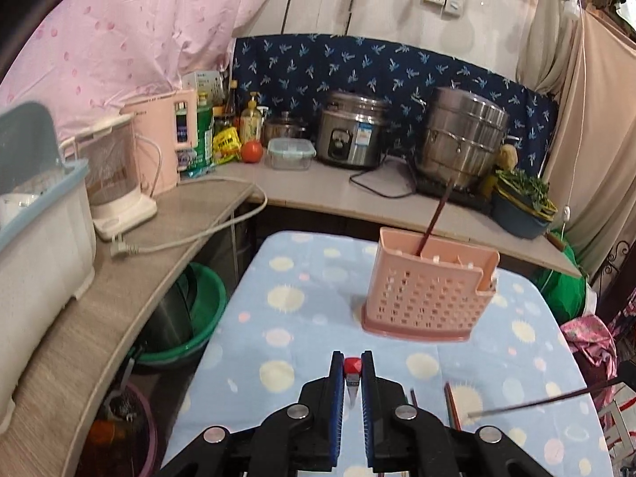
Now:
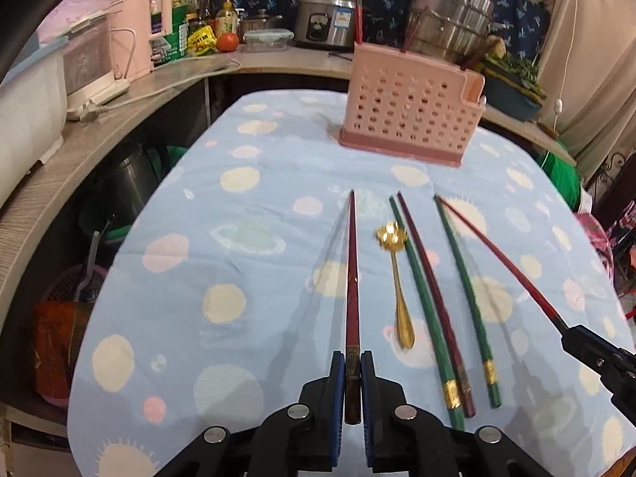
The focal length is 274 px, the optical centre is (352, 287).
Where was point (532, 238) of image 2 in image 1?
[524, 407]
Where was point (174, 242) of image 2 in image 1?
hidden
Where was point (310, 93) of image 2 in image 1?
[332, 242]
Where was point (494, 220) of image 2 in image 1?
[491, 401]
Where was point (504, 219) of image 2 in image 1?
[500, 396]
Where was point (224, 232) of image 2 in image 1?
hidden
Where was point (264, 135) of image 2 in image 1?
[293, 313]
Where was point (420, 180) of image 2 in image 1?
[431, 370]
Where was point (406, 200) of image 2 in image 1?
[418, 396]
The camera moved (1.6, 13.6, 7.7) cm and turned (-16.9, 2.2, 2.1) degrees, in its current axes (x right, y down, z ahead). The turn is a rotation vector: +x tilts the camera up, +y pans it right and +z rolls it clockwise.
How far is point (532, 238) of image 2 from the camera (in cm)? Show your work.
Match in image 1: (524, 407)
Lens distortion: too large to triangulate
Depth ≈ 30.2 cm
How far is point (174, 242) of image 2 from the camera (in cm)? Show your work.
Match in image 1: hidden, so can't triangulate
Depth ≈ 20.9 cm
